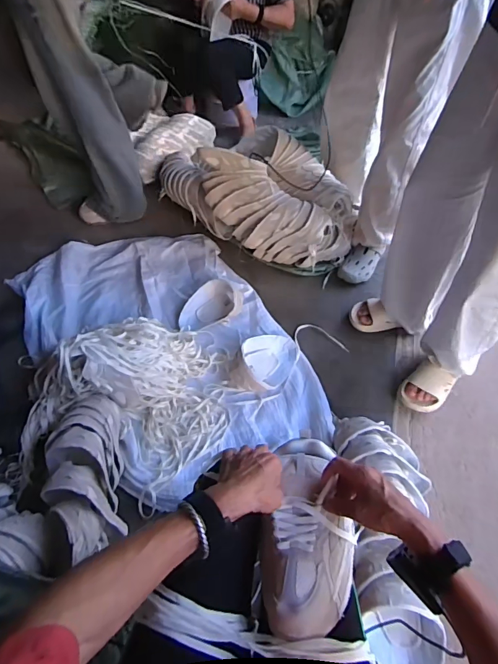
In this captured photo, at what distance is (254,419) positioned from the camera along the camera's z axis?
3.807ft

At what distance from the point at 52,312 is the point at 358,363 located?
3.506 ft

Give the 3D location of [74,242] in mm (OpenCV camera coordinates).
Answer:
(-716, -368, 1655)

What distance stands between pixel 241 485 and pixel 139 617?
0.749 ft

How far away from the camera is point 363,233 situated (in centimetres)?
145.8

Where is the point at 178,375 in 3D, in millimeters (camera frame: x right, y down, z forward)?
(-213, 129, 1208)

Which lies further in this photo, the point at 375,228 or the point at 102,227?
the point at 102,227

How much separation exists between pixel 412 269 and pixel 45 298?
4.108 ft

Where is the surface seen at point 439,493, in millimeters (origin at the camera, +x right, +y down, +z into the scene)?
(500, 425, 1057)

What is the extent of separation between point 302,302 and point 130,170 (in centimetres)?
85.6

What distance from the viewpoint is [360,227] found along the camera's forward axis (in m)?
1.466

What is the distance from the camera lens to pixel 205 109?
7.706 feet

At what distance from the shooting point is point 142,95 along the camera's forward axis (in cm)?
150.3

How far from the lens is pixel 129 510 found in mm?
1021

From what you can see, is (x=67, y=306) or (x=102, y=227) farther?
(x=102, y=227)

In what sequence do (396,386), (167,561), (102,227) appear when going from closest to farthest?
1. (167,561)
2. (396,386)
3. (102,227)

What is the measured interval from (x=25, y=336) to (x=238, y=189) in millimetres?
900

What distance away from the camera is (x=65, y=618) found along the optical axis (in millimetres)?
317

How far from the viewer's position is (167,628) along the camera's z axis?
476 millimetres

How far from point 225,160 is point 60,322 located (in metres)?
0.807

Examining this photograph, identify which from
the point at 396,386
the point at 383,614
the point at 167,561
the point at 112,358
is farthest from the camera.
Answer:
the point at 396,386

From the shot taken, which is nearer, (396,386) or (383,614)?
(383,614)

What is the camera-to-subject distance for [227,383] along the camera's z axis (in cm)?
122.6
